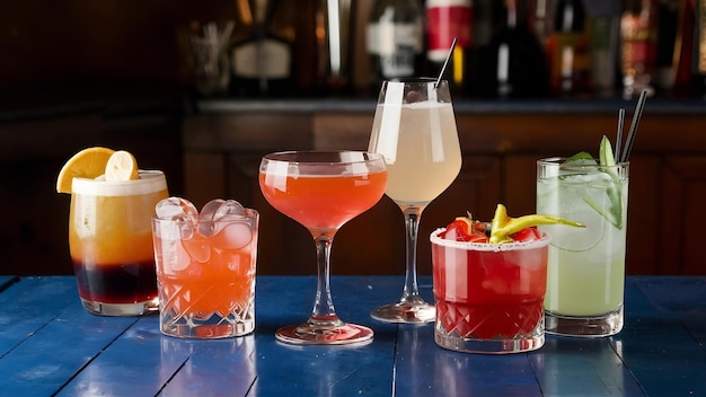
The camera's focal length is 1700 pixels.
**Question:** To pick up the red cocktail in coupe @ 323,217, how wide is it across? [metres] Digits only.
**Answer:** 0.08

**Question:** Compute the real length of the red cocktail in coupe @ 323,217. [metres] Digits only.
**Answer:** 0.15

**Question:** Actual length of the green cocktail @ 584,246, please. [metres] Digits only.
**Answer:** 0.14

